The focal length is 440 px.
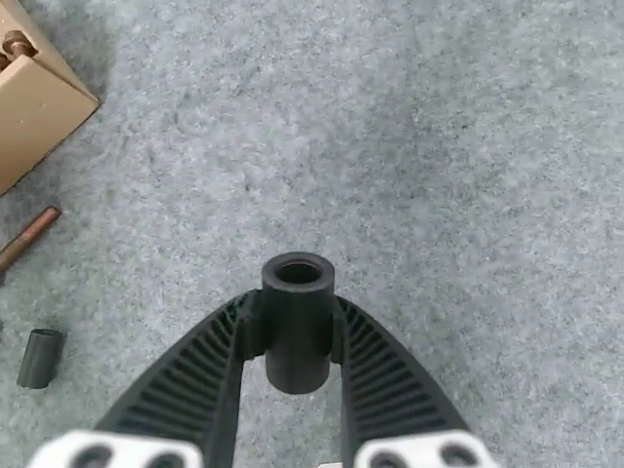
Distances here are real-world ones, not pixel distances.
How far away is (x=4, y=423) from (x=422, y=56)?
0.369m

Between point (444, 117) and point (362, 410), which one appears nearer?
point (362, 410)

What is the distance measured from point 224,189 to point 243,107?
0.190ft

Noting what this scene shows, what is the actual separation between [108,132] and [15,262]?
0.361ft

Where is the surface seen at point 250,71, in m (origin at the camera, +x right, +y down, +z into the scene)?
(-0.049, -0.112, 0.303)

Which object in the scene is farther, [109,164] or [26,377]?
[109,164]

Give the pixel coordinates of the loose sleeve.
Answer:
(41, 358)

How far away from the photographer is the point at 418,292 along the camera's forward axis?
0.274m

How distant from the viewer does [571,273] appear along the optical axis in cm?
26.7

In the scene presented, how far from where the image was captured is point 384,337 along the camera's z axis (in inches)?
4.33

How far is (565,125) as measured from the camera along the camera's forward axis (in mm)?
279

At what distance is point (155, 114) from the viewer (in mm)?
306

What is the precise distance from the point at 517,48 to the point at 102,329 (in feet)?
1.075

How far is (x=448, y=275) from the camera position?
274mm

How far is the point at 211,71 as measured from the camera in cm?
30.6

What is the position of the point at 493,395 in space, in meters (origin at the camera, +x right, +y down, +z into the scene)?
(0.103, 0.096, 0.262)

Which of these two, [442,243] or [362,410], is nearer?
[362,410]

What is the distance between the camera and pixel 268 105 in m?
0.299
